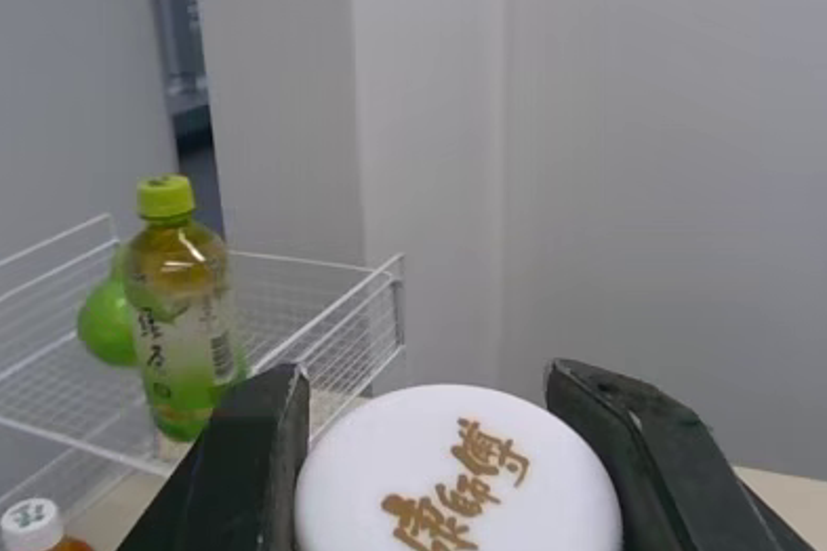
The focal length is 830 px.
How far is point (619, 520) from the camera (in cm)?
7.6
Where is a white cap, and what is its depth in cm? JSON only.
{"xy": [461, 522], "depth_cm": 7.5}
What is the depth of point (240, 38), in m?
0.91
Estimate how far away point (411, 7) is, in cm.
94.0
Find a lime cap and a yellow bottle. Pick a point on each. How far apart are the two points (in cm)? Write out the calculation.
Lime cap: at (167, 192), depth ≈ 44.8 cm
Yellow bottle: at (190, 348), depth ≈ 46.5 cm
Difference across the image ≈ 8.5 cm
Depth difference = 46.5 - 44.8 = 1.7 cm
Straight-line distance = √(difference across the image² + depth difference²) = √(8.5² + 1.7²) = 8.7 cm
